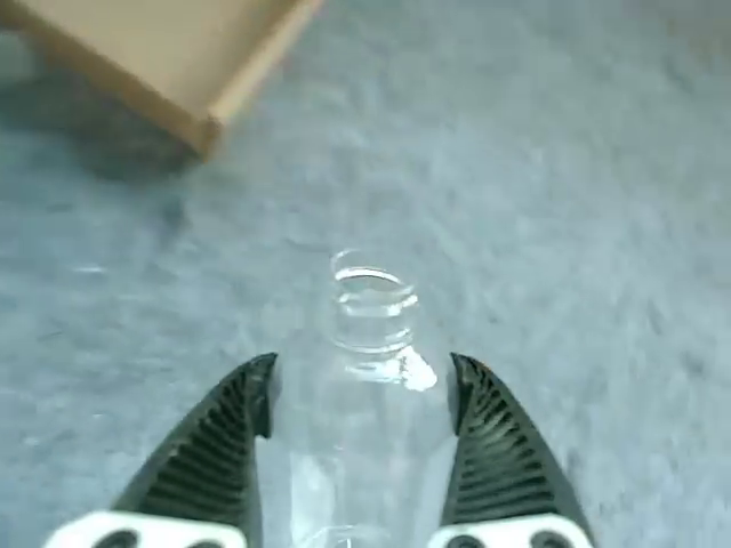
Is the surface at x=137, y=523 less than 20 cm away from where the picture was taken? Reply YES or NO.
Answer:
YES
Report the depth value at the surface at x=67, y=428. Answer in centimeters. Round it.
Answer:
19 cm
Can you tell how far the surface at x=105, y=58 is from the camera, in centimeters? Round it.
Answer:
19 cm
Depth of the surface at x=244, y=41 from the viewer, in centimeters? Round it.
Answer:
24 cm
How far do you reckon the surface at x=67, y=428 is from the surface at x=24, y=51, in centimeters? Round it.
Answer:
15 cm
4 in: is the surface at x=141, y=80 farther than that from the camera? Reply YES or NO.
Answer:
YES
